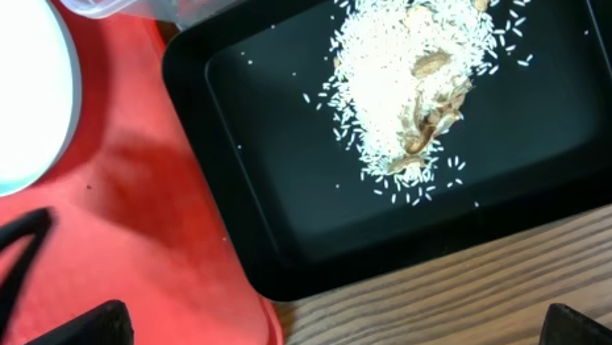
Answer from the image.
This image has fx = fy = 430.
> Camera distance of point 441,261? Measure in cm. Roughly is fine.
29
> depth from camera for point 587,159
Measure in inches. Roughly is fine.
10
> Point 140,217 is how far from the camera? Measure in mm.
343
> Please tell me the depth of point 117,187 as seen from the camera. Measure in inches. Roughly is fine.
13
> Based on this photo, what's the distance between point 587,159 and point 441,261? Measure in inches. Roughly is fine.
5
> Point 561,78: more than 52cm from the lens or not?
No
